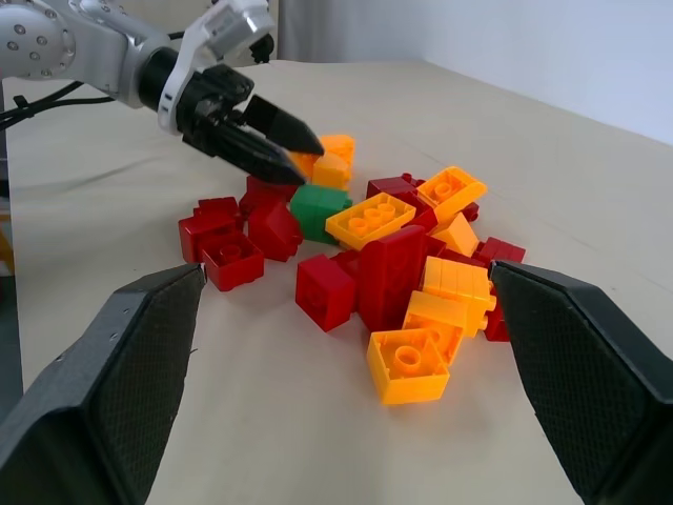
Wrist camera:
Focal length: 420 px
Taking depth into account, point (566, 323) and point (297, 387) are 0.159 metres apart.
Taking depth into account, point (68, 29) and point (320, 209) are 0.197 metres apart.
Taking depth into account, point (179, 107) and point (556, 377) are 0.271 metres apart.
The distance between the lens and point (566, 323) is 0.072 metres.
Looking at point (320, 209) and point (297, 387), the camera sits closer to point (297, 387).
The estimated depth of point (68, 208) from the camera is 0.324 metres.
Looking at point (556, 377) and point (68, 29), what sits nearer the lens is point (556, 377).
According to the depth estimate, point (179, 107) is 0.274 metres from the camera.
